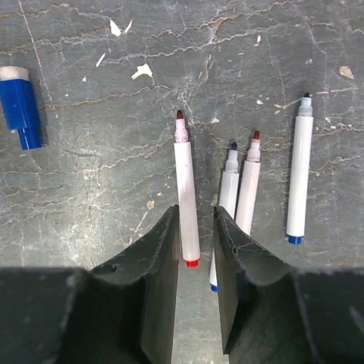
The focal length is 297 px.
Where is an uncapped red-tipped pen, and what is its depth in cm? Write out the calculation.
Position in the image: (185, 182)
Opposite edges: (180, 110), (192, 267)
Apparent size = √((192 − 180)² + (267 − 110)²) = 157 px
Physical size ≈ 8.9 cm
Distance = focal length × physical size / apparent size = 297 × 8.9 / 157 = 16.8 cm
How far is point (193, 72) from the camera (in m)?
0.158
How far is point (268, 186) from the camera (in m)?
0.172
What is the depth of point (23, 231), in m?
0.169
